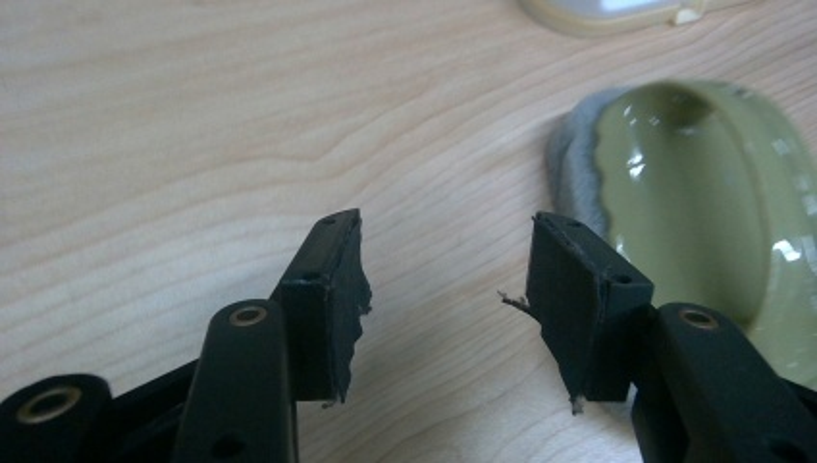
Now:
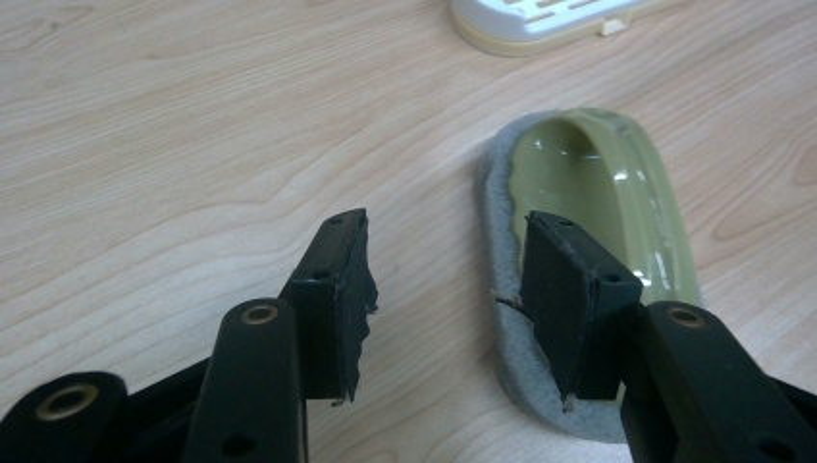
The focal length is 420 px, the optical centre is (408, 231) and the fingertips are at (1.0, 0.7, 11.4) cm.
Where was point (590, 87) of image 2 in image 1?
[665, 73]
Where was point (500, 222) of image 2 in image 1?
[585, 195]
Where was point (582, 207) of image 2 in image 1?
[682, 183]
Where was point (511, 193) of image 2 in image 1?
[598, 165]
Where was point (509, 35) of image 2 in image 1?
[583, 10]
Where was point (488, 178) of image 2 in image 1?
[569, 149]
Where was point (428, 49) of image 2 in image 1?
[492, 21]
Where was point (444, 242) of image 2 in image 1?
[513, 217]
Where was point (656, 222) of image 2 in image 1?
[803, 204]
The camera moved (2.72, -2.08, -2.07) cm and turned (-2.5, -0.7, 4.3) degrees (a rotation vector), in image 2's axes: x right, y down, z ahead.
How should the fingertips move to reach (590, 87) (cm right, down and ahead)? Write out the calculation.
In image 1: (665, 73)
Lens distortion: small
Corrected for the turn = (665, 73) rotated by (2.5, 0.7, -4.3) degrees = (663, 31)
Parallax in x = 663 − 590 = 73 px
Pixels from centre = 663 − 408 = 255 px
Depth = (focal length × move right − pixels from centre × move ahead) / parallax = (420 × 2.72 − 255 × (-2.07)) / 73 = (1142.4 − (-527.85)) / 73 = 1670.25 / 73 = 22.9 cm
Right of the camera = (x − centre x) × depth / focal length = (590 − 408) × 22.9 / 420 = 9.9 cm
Down from the camera = (y − centre y) × depth / focal length = (87 − 231) × 22.9 / 420 = -7.9 cm
Offset = (right, down, depth) − fingertips = (9.9, -7.9, 22.9) − (1.0, 0.7, 11.4) = (8.9, -8.6, 11.5) cm
Between the fingers? no
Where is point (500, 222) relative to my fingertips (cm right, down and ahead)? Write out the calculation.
In image 1: (585, 195)
Lens distortion: small
Corrected for the turn = (585, 195) rotated by (2.5, 0.7, -4.3) degrees = (588, 163)
Parallax in x = 588 − 500 = 88 px
Pixels from centre = 588 − 408 = 180 px
Depth = (focal length × move right − pixels from centre × move ahead) / parallax = (420 × 2.72 − 180 × (-2.07)) / 88 = (1142.4 − (-372.6)) / 88 = 1515 / 88 = 17.2 cm
Right of the camera = (x − centre x) × depth / focal length = (500 − 408) × 17.2 / 420 = 3.8 cm
Down from the camera = (y − centre y) × depth / focal length = (222 − 231) × 17.2 / 420 = -0.4 cm
Offset = (right, down, depth) − fingertips = (3.8, -0.4, 17.2) − (1.0, 0.7, 11.4) = (2.8, -1.1, 5.8) cm
Between the fingers? no
